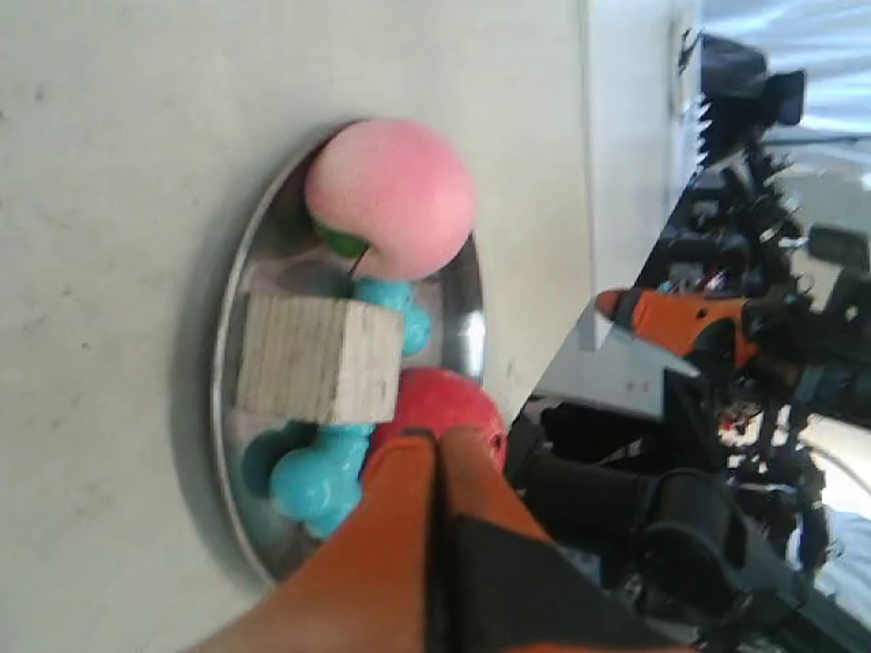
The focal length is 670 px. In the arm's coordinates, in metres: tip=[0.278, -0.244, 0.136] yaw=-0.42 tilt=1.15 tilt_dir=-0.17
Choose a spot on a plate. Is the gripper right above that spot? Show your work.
Plate: at (219, 393)
Spot straight below the gripper: left of the picture
Error right in the picture ≈ 0.082 m
Error up in the picture ≈ -0.021 m
Picture right, in the arm's axes = (cos(yaw), sin(yaw)) = (cos(-0.42), sin(-0.42)) = (0.913, -0.408)
Picture up, in the arm's axes = (-sin(yaw), cos(yaw)) = (0.408, 0.913)
Move = error right × picture right + error up × picture up = 0.082 × (0.913, -0.408) + (-0.021) × (0.408, 0.913) = (0.066, -0.053) m
Goal = tip + move = (0.278, -0.244) + (0.066, -0.053) = (0.344, -0.297) m
Distance to move = √(0.066² + (-0.053)²) = 0.085 m
Lined up (within 0.02 m)? 0.085 ≥ 0.02, so no
